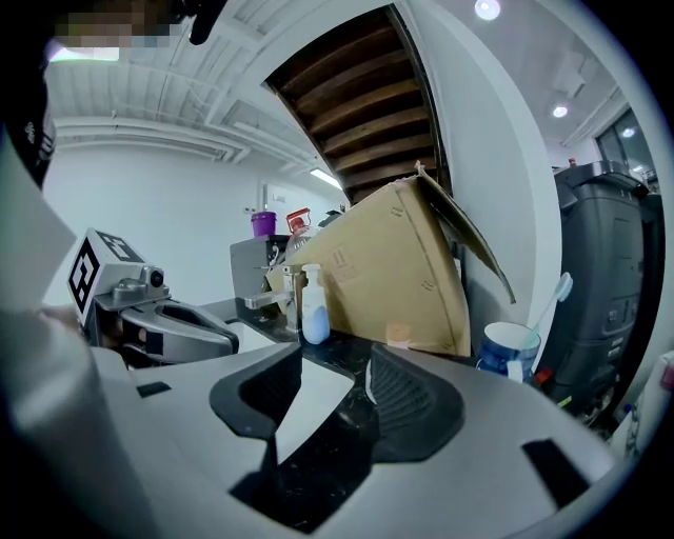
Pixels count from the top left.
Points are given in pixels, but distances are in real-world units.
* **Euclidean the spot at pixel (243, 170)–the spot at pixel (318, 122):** 4.9 ft
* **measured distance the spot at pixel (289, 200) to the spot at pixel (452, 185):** 8.8 ft
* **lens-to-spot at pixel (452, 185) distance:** 5.5 ft
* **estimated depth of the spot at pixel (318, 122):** 4.5 ft
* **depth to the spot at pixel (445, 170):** 5.5 ft
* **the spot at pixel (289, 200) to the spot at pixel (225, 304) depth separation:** 7.3 ft
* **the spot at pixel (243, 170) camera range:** 6.9 ft
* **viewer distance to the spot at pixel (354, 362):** 0.8 ft
